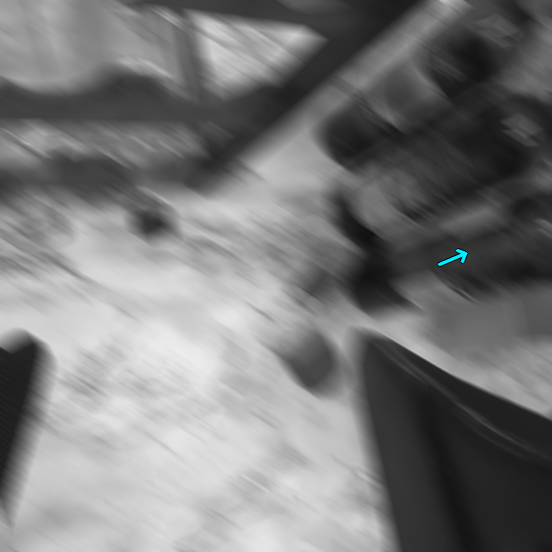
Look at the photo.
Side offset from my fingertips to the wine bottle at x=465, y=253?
199 mm right
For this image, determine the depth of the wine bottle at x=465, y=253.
426 mm
